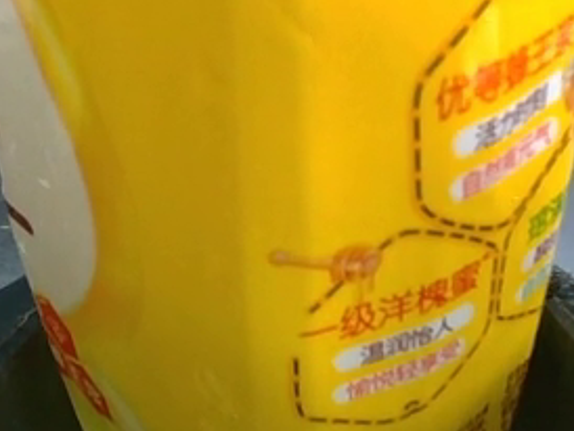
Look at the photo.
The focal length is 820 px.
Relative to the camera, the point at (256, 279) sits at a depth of 0.071 m.
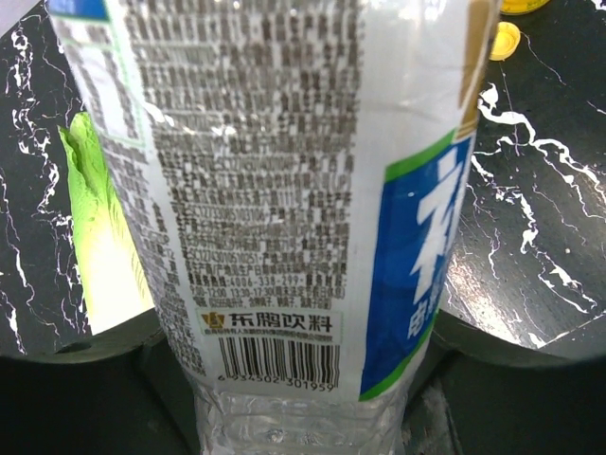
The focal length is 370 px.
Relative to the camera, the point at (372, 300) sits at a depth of 0.067 m.
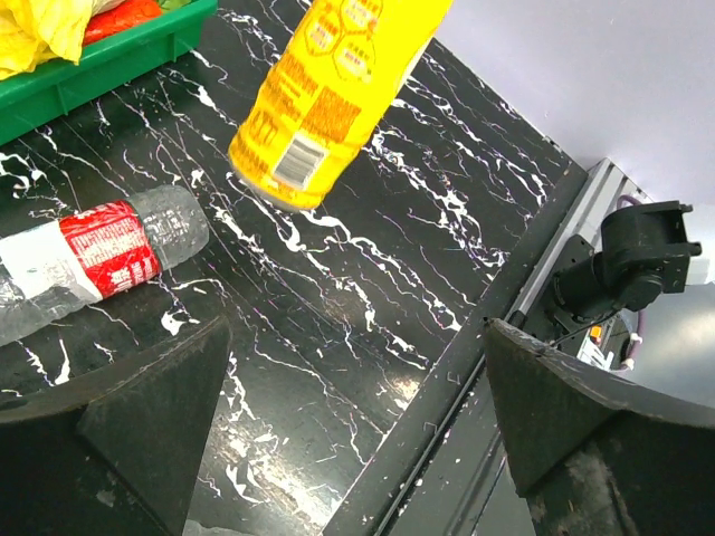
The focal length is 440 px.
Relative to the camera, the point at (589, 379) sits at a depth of 0.090 m.
